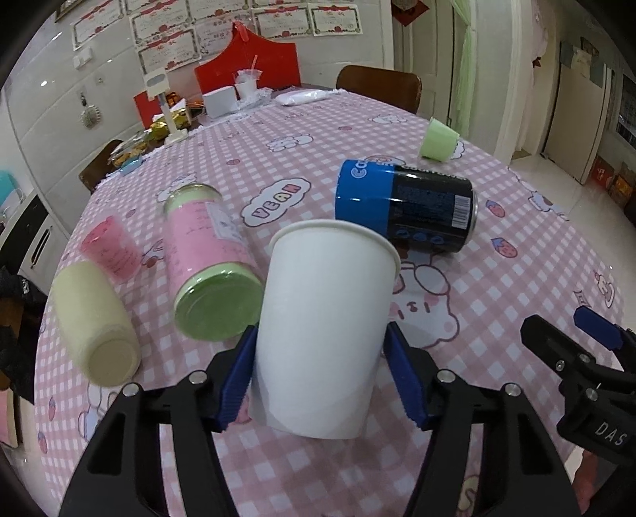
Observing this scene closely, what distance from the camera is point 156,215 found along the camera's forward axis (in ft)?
0.961

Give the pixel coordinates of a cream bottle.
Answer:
(93, 322)

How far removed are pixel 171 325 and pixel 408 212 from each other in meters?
0.212

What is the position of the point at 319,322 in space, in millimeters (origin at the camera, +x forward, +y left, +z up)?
(92, 0, -22)

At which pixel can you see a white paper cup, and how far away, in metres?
[324, 326], 0.091 metres

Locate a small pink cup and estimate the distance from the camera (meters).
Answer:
(111, 248), 0.185 meters

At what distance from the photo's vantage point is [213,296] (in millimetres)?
132

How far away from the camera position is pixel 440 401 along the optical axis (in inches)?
2.53

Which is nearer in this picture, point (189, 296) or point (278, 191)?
point (189, 296)

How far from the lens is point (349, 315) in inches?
3.69

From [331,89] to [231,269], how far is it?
83.1cm

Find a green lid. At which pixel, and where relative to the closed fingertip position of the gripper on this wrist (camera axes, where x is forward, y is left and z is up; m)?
[218,305], offset (0.008, 0.062, 0.011)

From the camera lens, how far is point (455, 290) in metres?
0.175

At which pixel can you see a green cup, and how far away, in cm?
[438,139], 26.3 cm

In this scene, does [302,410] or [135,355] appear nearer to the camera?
[302,410]

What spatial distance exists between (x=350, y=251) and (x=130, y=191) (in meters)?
0.508

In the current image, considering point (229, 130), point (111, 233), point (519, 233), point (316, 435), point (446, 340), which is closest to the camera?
point (316, 435)

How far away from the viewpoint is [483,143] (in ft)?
5.224

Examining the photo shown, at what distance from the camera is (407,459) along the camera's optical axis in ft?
0.345

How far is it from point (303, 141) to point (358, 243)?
1.125 ft

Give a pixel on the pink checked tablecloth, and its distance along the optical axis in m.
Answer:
[496, 278], 0.175 m

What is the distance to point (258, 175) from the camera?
31.5 centimetres

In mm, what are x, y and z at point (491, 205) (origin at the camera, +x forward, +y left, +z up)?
(236, -206, 73)
